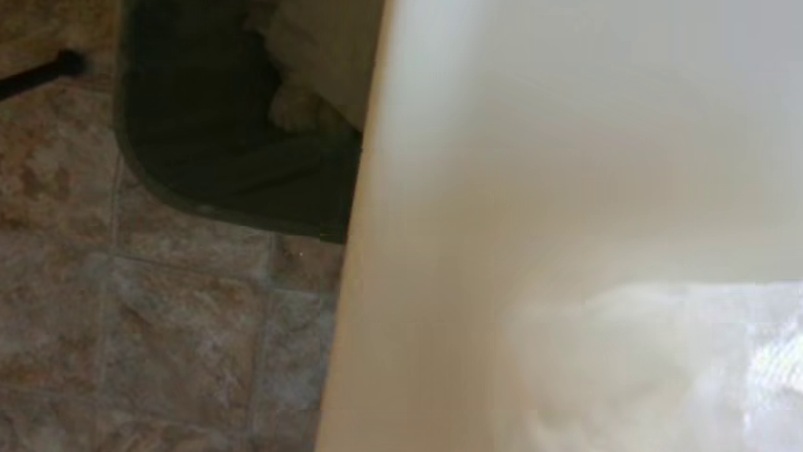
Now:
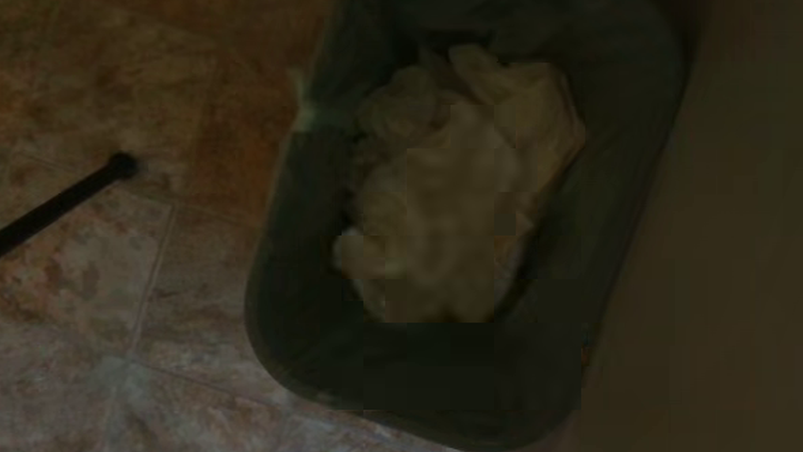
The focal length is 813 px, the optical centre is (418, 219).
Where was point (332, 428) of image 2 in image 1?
[314, 297]
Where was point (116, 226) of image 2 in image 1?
[76, 125]
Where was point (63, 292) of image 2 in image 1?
[40, 196]
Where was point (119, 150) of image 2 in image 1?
[65, 48]
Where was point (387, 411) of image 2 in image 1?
[270, 216]
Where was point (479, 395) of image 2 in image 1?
hidden
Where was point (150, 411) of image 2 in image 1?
[140, 301]
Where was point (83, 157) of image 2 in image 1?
[35, 61]
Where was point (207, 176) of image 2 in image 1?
hidden
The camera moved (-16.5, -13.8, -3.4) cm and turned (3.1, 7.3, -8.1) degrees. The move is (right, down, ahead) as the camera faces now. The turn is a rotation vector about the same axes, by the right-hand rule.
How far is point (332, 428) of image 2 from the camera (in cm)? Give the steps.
Match in image 1: (314, 297)
Lens distortion: small
With the camera's turn undone = (314, 297) rotated by (-3.1, -7.3, 8.1) degrees = (192, 321)
Disparity in x = 192 - 332 = -140 px
Pixels from centre = 192 - 418 = -226 px
Depth = (focal length · move right - pixels from centre · move ahead) / disparity = (813 · (-16.5) - (-226) · (-3.4)) / (-140) = (-13414.5 - 768.4) / (-140) = -14182.9 / (-140) = 101.3 cm
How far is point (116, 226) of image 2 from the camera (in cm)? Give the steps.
Match in image 1: (76, 125)
Lens distortion: small
With the camera's turn undone = (76, 125) rotated by (-3.1, -7.3, 8.1) degrees = (-35, 107)
Disparity in x = -35 - 116 = -151 px
Pixels from centre = -35 - 418 = -453 px
Depth = (focal length · move right - pixels from centre · move ahead) / disparity = (813 · (-16.5) - (-453) · (-3.4)) / (-151) = (-13414.5 - 1540.2) / (-151) = -14954.7 / (-151) = 99.0 cm
